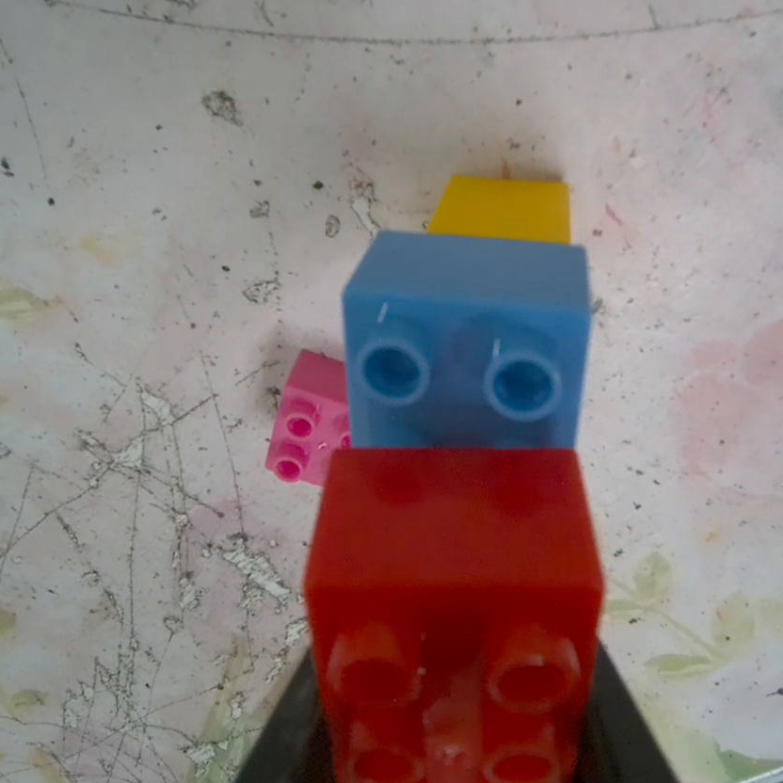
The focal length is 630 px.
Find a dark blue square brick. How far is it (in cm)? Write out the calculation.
Pixel: (468, 315)
Edges: (346, 340), (587, 340)
Size in pixels = 587 - 346 = 241 px
Actual size ~ 3.1 cm
Distance from the camera = focal length * actual size / size in pixels = 630 * 3.1 / 241 = 8.1 cm
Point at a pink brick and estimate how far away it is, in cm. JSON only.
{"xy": [311, 433], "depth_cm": 18.3}
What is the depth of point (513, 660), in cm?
6.3
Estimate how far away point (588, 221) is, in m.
0.174
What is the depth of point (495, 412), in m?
0.084
